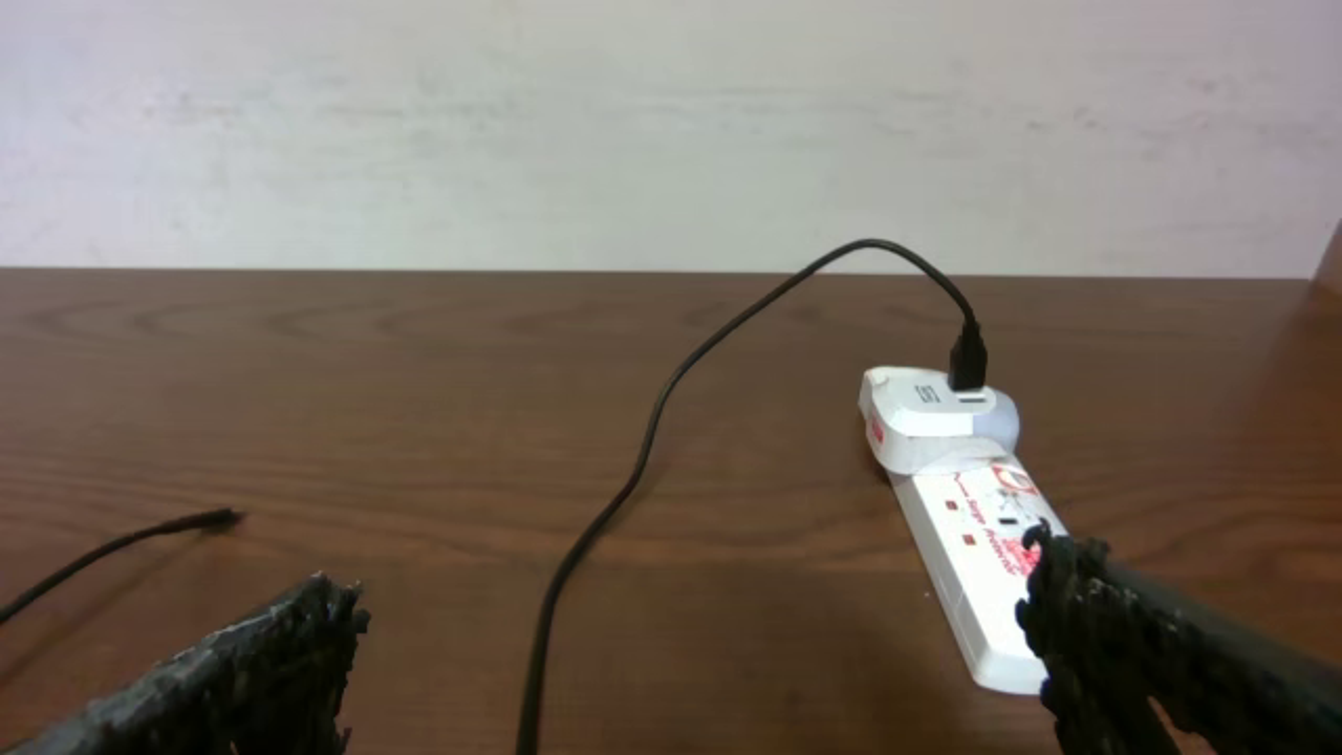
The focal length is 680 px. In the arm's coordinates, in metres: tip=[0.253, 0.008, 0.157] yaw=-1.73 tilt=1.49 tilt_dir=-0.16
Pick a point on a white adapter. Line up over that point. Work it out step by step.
White adapter: pixel (944, 433)
Where the gripper would land: below the picture
Gap right in the picture ≈ 0.133 m
Gap up in the picture ≈ 0.205 m
Picture right, in the arm's axes = (cos(yaw), sin(yaw)) = (cos(-1.73), sin(-1.73)) = (-0.159, -0.987)
Picture up, in the arm's axes = (-sin(yaw), cos(yaw)) = (0.987, -0.159)
Move = gap right × picture right + gap up × picture up = 0.133 × (-0.159, -0.987) + 0.205 × (0.987, -0.159) = (0.181, -0.164) m
Goal = tip + move = (0.253, 0.008) + (0.181, -0.164) = (0.434, -0.156) m
Length of the move = √(0.181² + (-0.164)²) = 0.244 m
Lined up before the move (within 0.02 m)? 0.244 ≥ 0.02, so no
